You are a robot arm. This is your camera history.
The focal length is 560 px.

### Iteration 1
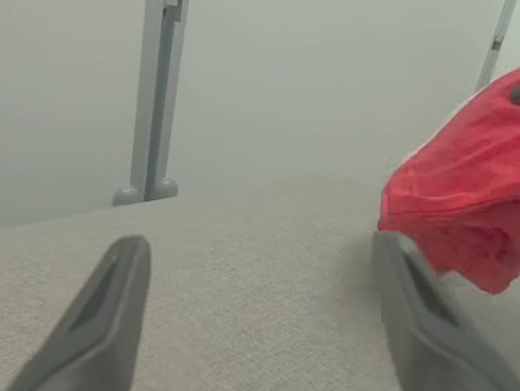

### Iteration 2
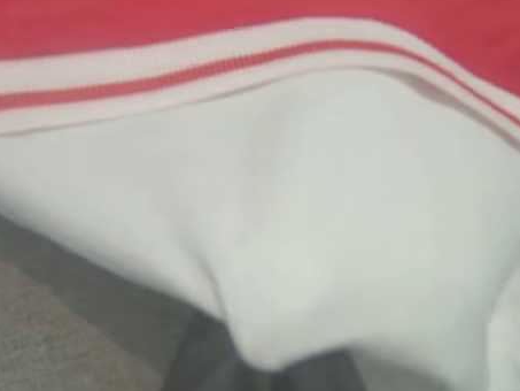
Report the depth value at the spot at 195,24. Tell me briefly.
It's roughly 12.7 centimeters from the lens.

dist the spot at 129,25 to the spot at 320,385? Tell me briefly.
It comes to 8.8 centimeters.

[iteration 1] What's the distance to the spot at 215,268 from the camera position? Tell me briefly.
About 36.1 centimeters from the camera.

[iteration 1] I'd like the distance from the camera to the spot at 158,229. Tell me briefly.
About 41.8 centimeters.

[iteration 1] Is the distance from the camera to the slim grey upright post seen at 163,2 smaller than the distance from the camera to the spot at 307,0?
yes

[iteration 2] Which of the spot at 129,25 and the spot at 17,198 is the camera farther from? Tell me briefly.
I think the spot at 129,25.

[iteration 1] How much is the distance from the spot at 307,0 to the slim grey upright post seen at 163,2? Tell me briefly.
Straight line: 26.4 centimeters.

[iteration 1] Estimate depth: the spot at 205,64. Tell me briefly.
It's roughly 81.0 centimeters from the lens.

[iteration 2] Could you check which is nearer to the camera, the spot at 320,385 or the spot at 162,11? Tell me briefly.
The spot at 320,385 is the nearer one.

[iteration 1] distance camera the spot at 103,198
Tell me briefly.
It's about 77.6 centimeters away.

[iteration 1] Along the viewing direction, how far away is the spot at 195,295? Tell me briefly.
Its depth is about 32.6 centimeters.

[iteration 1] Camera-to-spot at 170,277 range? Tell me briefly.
It's about 34.3 centimeters away.

